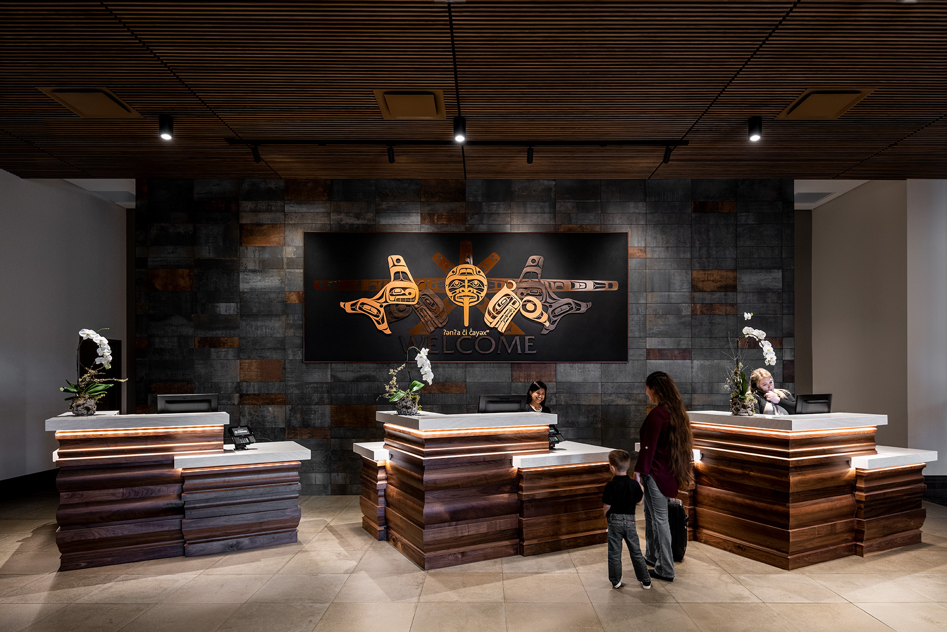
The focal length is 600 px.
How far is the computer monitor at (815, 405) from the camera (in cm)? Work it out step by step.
Edges: (795, 404), (831, 403)
True size: about 32.6 cm
Size in the image = sqrt((831 - 795)^2 + (404 - 403)^2) = 36 px
Distance = focal length * true size / size in the image = 600 * 32.6 / 36 = 543.3 cm
